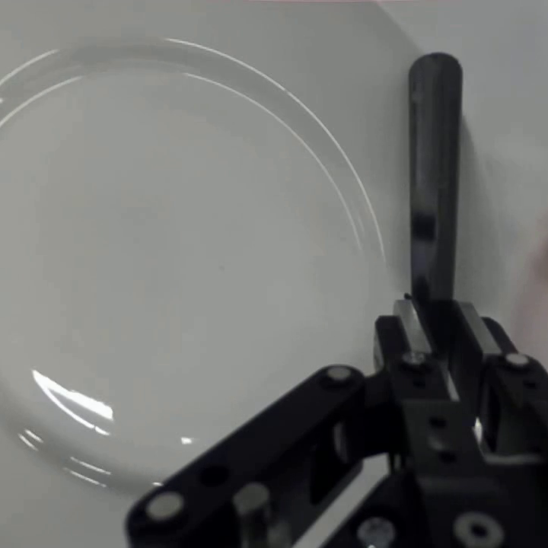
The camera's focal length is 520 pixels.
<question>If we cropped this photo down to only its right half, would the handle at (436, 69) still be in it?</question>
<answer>yes</answer>
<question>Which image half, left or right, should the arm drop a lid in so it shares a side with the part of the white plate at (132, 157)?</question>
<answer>left</answer>
